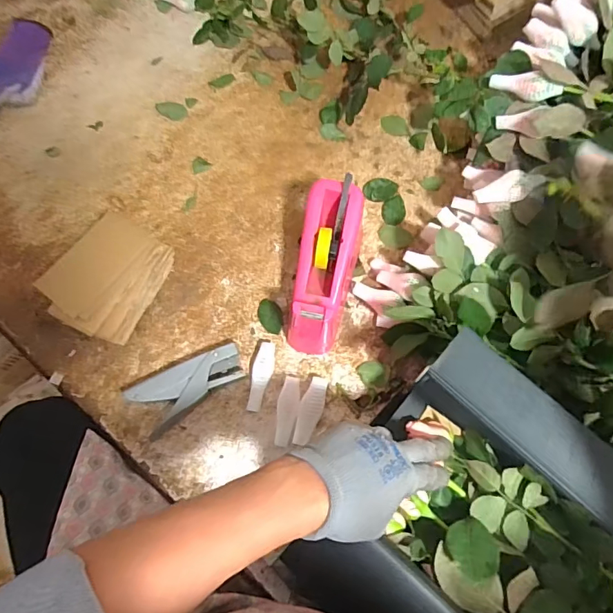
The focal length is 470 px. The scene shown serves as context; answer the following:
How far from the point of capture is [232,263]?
67.1cm

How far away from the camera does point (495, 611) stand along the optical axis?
1.280 ft

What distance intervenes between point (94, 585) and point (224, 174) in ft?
1.86

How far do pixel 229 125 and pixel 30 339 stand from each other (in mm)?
426

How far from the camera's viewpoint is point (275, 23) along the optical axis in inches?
31.43

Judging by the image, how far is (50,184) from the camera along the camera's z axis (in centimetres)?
72.8

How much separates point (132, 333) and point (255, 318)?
165 mm

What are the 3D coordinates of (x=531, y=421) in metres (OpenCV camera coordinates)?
(0.214, 0.110, 0.445)

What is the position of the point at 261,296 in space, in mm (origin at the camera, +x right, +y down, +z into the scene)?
(-63, -13, 655)

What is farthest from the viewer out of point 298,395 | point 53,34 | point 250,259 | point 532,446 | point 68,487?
point 53,34

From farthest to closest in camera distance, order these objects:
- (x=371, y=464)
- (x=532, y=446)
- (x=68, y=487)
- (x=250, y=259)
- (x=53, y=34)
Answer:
(x=53, y=34) → (x=250, y=259) → (x=68, y=487) → (x=532, y=446) → (x=371, y=464)

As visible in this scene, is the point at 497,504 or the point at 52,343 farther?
the point at 52,343

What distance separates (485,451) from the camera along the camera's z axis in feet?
1.57

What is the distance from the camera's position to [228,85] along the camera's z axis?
0.77 metres

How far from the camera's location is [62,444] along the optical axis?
2.049 ft

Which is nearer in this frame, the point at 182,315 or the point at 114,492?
the point at 114,492

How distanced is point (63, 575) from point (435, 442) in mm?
323

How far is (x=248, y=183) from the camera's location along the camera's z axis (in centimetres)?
71.2

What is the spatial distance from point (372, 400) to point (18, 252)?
1.738 feet

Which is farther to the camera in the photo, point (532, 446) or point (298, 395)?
point (298, 395)

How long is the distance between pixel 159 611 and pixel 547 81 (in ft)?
2.16

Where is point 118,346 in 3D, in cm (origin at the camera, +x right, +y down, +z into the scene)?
(-24.9, 5.4, 62.3)

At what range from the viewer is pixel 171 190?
70.7 cm
